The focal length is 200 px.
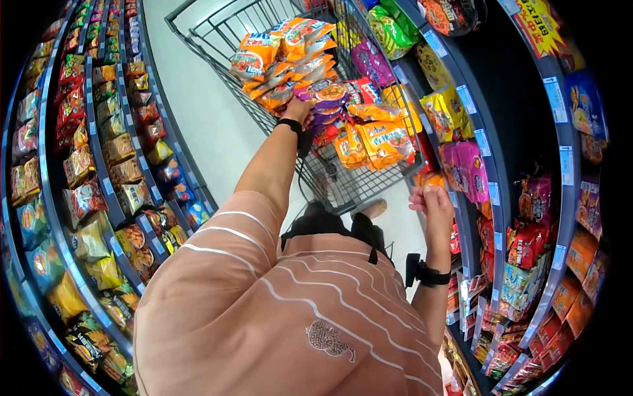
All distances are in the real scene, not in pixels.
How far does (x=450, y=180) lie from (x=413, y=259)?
0.487 m

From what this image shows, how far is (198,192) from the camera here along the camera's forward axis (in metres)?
1.228

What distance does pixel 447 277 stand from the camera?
0.297 m

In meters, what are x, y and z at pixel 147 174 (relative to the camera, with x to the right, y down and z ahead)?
(-0.867, -0.116, 0.864)

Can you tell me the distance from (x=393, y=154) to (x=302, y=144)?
0.269 meters

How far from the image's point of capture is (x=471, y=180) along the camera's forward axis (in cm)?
48.3

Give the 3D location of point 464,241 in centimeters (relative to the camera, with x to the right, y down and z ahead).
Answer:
(79.4, 22.8, 75.8)

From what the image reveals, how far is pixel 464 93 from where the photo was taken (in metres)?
0.365

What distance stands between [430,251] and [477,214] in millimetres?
719

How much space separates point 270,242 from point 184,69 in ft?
4.814

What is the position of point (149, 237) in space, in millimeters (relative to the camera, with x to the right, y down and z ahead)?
(-738, 200, 741)

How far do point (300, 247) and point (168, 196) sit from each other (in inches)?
43.63

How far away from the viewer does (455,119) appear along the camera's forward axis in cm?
50.7

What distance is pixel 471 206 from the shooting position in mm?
717

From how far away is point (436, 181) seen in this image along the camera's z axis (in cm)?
76.1

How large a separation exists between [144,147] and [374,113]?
1339mm

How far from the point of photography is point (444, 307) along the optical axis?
27.8cm

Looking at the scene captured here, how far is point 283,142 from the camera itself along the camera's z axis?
15.09 inches
